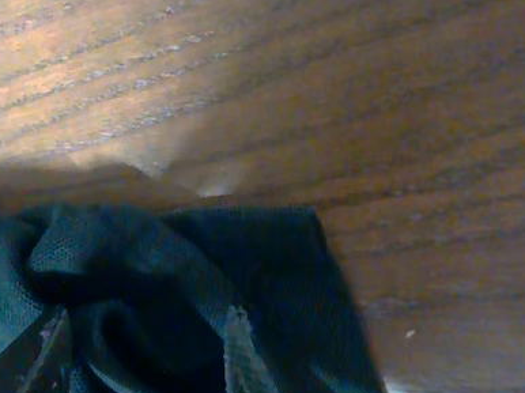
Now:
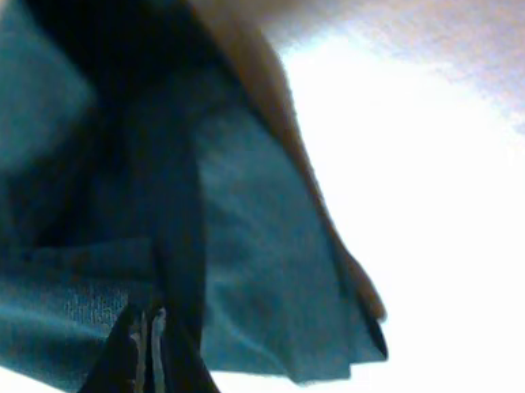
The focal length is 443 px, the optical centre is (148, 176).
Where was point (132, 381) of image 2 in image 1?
on the gripper
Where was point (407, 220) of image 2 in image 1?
out of view
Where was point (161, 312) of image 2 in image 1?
on the gripper
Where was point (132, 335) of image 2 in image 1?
on the gripper
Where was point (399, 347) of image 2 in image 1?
out of view
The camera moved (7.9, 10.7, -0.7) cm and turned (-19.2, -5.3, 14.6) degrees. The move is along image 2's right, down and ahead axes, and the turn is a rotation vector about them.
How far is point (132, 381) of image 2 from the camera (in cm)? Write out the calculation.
Same point in image 1: it moves with the camera, so can't triangulate
Depth by eye ≈ 6.3 cm
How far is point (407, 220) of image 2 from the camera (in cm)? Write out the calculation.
Same point in image 1: out of view, so can't triangulate
Depth by eye ≈ 13.9 cm
